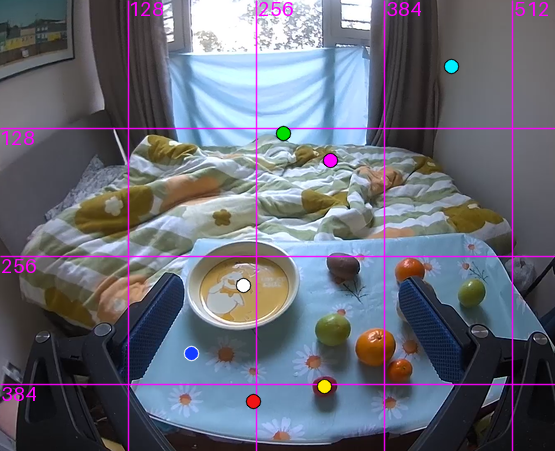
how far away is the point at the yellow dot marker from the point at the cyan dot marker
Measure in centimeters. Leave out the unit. 156.7
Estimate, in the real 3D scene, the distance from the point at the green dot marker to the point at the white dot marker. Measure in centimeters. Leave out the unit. 135.8
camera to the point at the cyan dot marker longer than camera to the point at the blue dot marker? yes
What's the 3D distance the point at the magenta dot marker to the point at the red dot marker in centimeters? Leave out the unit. 113.2
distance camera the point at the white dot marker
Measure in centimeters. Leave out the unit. 45.3
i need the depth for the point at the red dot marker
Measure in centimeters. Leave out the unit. 29.1
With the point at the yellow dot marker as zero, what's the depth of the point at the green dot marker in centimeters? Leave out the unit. 132.5
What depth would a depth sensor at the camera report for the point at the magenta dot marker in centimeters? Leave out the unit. 122.5
